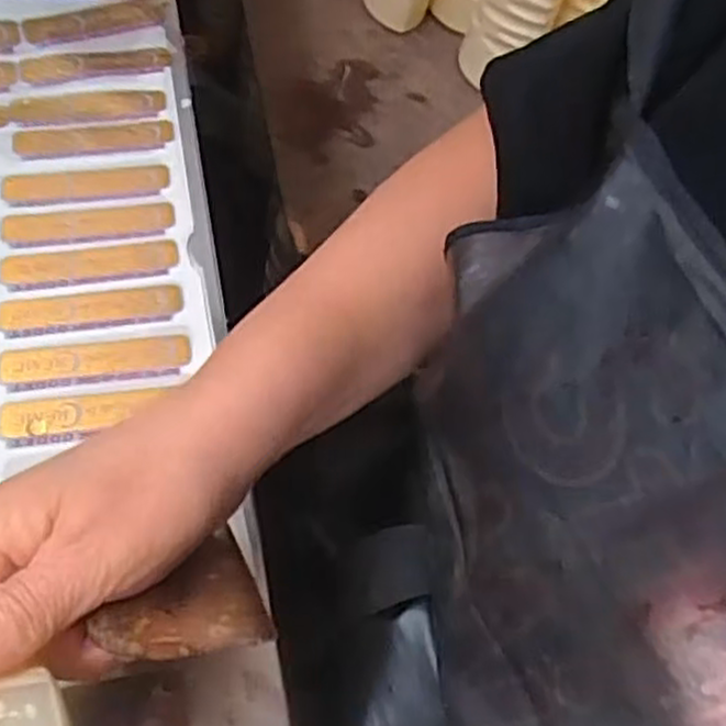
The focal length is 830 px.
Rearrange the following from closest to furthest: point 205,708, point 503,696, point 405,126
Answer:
point 503,696 < point 205,708 < point 405,126

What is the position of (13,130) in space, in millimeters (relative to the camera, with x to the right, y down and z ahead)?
(-206, -138, 465)

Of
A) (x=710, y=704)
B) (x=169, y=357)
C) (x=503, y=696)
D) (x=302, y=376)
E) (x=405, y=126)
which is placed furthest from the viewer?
(x=405, y=126)

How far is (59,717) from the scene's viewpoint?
0.797 feet

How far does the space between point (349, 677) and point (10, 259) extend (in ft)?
0.883

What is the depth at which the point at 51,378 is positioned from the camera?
0.399 metres

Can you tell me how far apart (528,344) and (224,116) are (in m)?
0.920

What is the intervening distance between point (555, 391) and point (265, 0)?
0.841 meters

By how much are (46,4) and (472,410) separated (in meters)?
0.411

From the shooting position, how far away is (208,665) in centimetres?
37.9

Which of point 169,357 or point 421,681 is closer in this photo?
point 421,681

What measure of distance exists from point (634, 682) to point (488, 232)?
0.499 ft

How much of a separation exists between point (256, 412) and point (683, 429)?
5.45 inches

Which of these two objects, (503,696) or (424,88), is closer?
(503,696)

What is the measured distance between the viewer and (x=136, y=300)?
428 millimetres

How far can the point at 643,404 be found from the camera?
8.92 inches

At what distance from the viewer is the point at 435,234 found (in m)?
0.341

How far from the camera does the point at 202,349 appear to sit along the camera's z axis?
0.417m

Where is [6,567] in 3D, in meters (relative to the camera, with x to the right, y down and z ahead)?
(-0.112, 0.064, 0.257)

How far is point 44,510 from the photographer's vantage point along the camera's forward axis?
0.866 feet

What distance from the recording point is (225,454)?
0.938 ft

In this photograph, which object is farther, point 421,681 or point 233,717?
point 233,717

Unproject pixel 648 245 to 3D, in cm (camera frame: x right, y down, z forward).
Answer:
(7.7, -3.3, 23.4)
